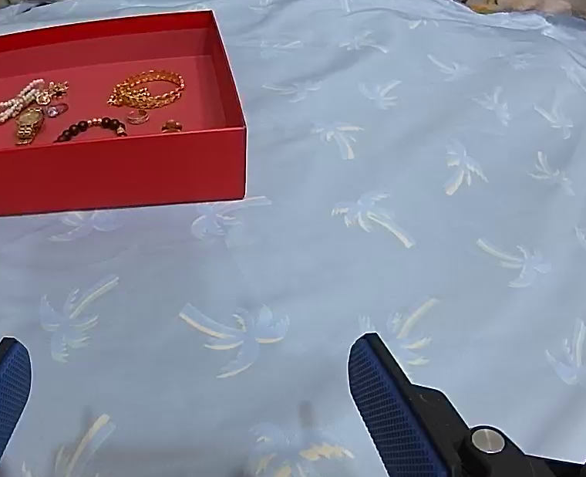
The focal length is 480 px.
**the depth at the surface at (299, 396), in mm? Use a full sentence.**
The surface at (299, 396) appears at a camera distance of 199 millimeters.

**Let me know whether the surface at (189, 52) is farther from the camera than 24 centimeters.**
yep

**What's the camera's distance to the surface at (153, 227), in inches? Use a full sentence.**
The surface at (153, 227) appears at a camera distance of 10.6 inches.

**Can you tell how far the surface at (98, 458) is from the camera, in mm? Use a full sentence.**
The surface at (98, 458) lies at roughly 166 millimeters from the camera.

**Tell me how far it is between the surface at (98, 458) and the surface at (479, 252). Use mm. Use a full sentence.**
The actual distance between the surface at (98, 458) and the surface at (479, 252) is close to 233 millimeters.

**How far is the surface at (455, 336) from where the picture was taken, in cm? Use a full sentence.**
In camera coordinates, the surface at (455, 336) has a depth of 22.9 centimeters.

